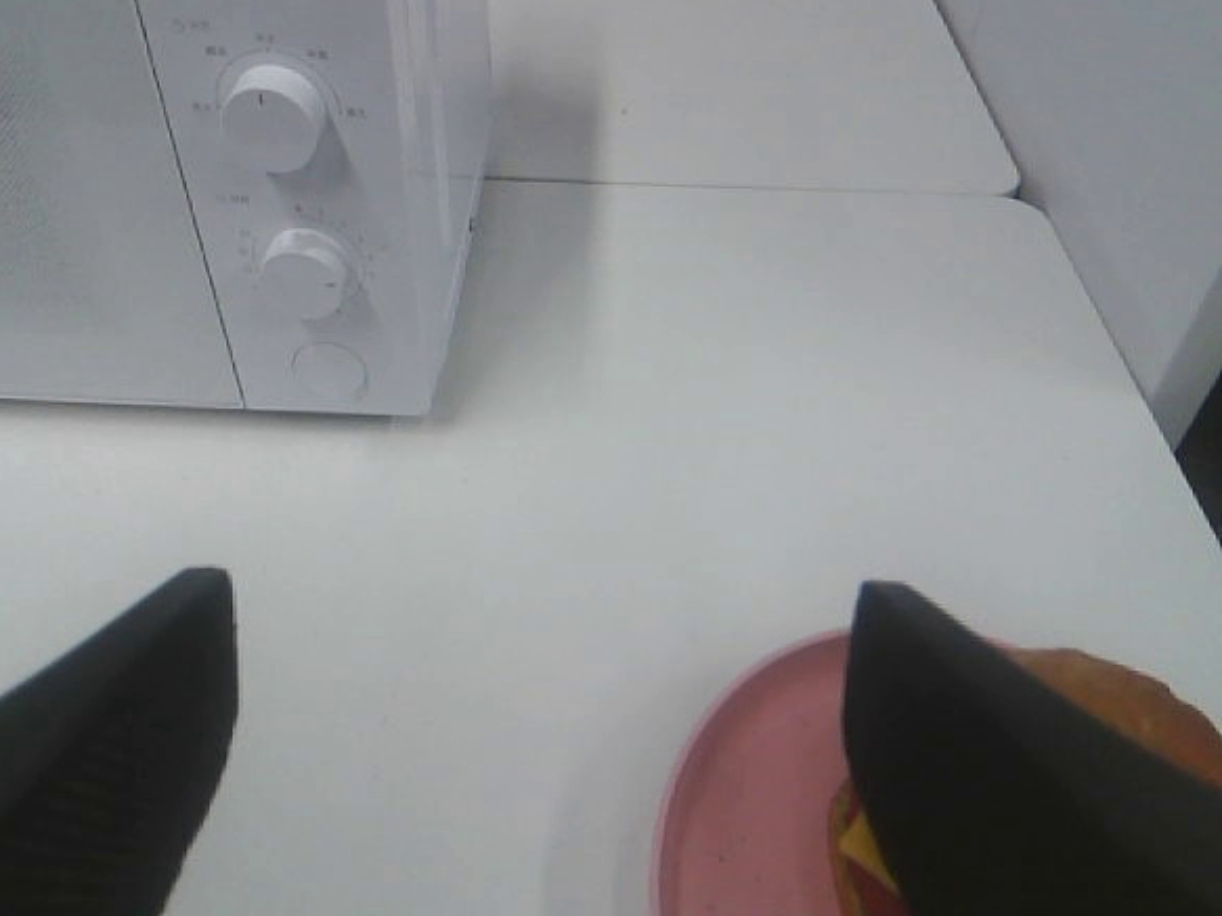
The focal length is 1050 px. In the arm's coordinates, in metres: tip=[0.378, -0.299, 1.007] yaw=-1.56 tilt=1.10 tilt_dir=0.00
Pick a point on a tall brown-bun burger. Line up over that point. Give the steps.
Tall brown-bun burger: at (1137, 715)
Where the gripper would land: below the image
Error right in the image: about 0.175 m
Error up in the image: about 0.072 m
Image right, in the arm's axes = (cos(yaw), sin(yaw)) = (cos(-1.56), sin(-1.56)) = (0.011, -1.000)
Image up, in the arm's axes = (-sin(yaw), cos(yaw)) = (1.000, 0.011)
Move = error right * image right + error up * image up = 0.175 * (0.011, -1.000) + 0.072 * (1.000, 0.011) = (0.074, -0.174) m
Target = tip + move = (0.378, -0.299) + (0.074, -0.174) = (0.452, -0.473) m
Distance to move = sqrt(0.074^2 + (-0.174)^2) = 0.189 m
Lined up before the move (within 0.02 m)? 0.189 >= 0.02, so no
